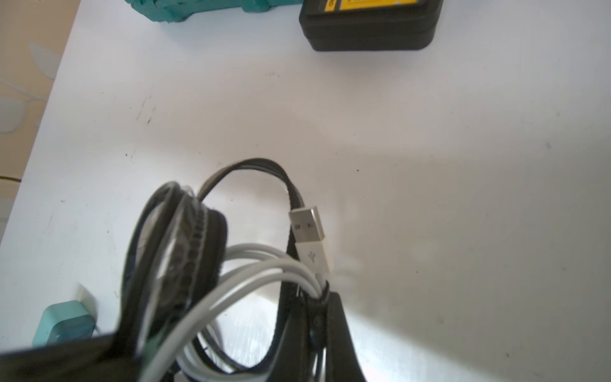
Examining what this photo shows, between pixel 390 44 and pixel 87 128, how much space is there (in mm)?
410

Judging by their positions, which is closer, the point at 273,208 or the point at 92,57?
the point at 273,208

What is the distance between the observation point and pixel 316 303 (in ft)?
0.319

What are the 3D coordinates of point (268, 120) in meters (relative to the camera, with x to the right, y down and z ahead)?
(-0.035, -0.052, 0.178)

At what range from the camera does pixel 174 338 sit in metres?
0.072

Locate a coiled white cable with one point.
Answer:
[264,264]

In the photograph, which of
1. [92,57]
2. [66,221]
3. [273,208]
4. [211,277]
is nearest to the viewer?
[211,277]

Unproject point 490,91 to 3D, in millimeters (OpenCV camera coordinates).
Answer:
(101, -50, 121)

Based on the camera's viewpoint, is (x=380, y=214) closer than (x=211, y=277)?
No

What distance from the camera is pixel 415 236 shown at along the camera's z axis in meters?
0.122

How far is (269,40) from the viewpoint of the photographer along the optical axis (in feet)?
0.635

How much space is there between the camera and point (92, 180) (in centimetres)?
27.5

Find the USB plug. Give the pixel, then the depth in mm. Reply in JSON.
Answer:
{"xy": [307, 228], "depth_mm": 108}

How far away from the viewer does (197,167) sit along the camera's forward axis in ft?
0.662

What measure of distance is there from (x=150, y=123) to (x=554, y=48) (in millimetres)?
341

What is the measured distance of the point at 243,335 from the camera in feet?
0.506

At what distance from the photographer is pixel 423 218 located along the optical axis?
4.82 inches

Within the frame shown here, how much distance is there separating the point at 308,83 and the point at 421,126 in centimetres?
8.9

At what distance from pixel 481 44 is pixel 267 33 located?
0.165 metres
